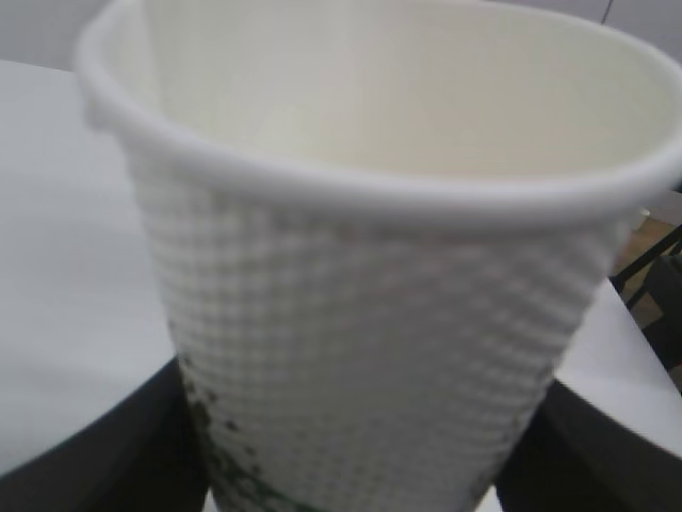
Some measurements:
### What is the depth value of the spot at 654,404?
28.0 centimetres

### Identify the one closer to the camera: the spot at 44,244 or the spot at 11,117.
the spot at 44,244

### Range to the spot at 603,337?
31.8 centimetres

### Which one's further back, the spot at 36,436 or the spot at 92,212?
the spot at 92,212

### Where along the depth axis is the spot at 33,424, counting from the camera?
21.4 centimetres

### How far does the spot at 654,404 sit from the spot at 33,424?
29.8 centimetres

